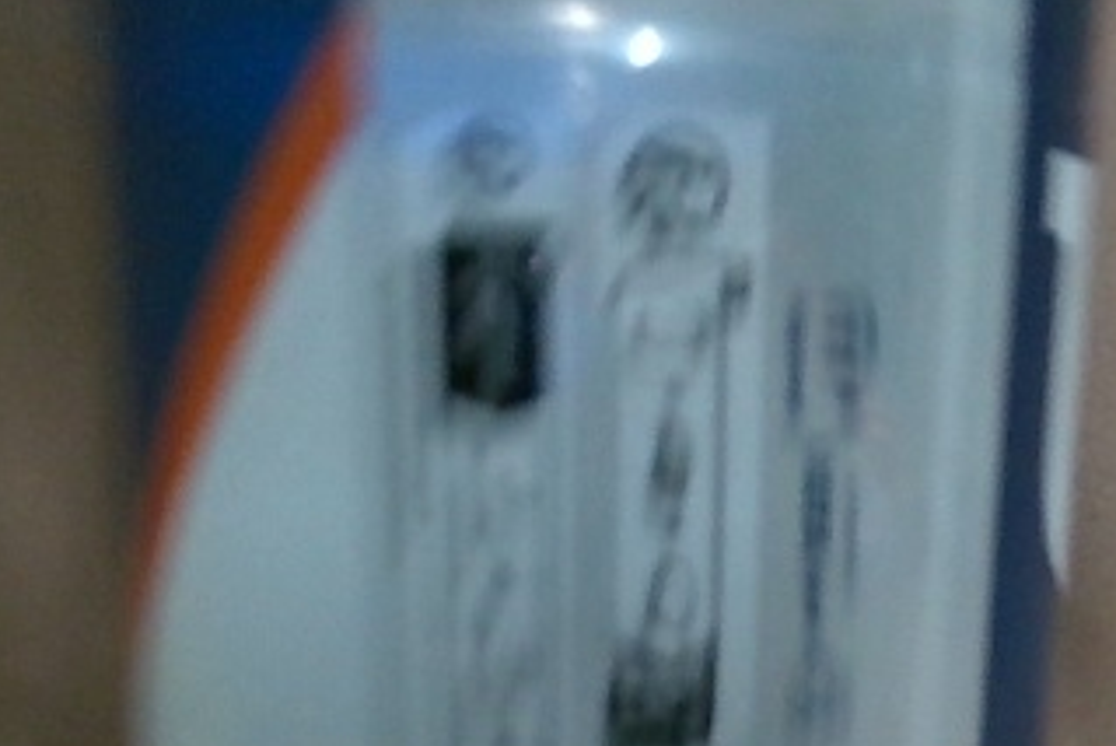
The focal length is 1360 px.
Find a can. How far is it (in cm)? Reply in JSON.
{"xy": [603, 110], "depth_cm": 8.0}
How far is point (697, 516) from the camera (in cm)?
8.7
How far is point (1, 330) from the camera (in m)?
0.15
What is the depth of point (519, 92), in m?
0.08
